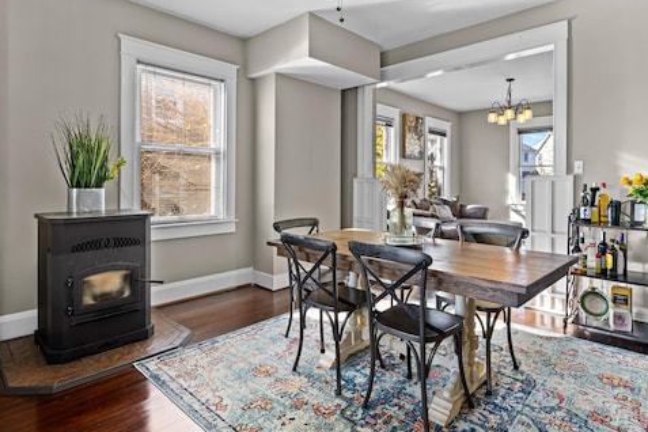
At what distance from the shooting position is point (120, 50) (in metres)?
3.56

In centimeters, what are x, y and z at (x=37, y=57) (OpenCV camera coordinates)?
(-218, -122, 315)

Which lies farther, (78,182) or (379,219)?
(379,219)

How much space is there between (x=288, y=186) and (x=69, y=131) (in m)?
2.03

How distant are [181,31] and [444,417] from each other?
399 cm

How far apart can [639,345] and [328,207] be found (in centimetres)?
326

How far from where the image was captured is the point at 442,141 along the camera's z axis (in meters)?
8.38

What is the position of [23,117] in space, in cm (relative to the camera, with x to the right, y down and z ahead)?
(-223, -75, 313)

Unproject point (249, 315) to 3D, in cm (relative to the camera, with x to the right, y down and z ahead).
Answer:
(-64, 86, 360)

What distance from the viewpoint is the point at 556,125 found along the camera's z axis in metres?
3.34

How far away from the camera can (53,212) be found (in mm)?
3259

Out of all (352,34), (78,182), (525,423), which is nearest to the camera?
(525,423)

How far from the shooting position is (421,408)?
6.32 ft

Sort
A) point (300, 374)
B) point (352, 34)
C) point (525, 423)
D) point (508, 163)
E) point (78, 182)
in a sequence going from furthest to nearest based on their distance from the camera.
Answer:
1. point (508, 163)
2. point (352, 34)
3. point (78, 182)
4. point (300, 374)
5. point (525, 423)

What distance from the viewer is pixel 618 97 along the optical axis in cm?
299

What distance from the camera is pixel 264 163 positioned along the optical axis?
4.46 meters

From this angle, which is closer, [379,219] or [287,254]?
[287,254]

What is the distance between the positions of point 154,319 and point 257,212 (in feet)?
5.14

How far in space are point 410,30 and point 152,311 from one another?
3.80 meters

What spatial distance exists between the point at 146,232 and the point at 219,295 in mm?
1368

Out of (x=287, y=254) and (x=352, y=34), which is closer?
(x=287, y=254)

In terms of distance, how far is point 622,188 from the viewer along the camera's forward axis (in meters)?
3.03

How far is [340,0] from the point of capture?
11.4 ft
